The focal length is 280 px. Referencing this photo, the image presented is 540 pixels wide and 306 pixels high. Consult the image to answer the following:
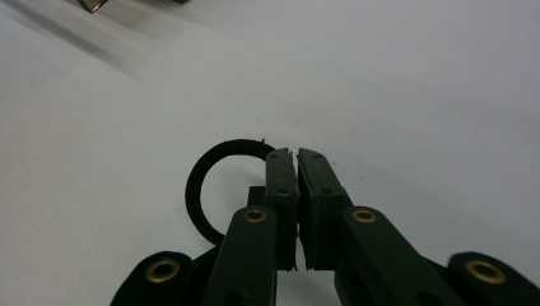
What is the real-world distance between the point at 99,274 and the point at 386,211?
0.442 ft

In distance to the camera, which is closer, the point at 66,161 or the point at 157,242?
the point at 157,242

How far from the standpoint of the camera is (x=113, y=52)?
0.207 metres

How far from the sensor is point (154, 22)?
0.725 ft

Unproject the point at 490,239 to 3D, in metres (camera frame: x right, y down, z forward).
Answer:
(0.093, 0.036, 0.115)

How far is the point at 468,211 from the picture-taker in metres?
0.122

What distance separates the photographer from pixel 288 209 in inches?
2.86

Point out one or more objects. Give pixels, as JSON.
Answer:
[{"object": "thin black ring", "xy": [199, 191]}]

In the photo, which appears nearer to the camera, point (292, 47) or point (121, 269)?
point (121, 269)

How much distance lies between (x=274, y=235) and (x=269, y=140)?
9.5cm

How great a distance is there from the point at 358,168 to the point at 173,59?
146 millimetres

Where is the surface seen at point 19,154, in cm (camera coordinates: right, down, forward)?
(-15.3, 0.1, 16.8)

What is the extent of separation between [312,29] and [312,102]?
6.5cm

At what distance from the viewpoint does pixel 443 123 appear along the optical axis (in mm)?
145

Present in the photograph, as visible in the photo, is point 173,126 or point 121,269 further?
point 173,126

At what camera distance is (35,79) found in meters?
0.202

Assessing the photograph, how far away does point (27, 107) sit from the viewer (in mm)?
188

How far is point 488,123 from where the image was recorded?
0.142m
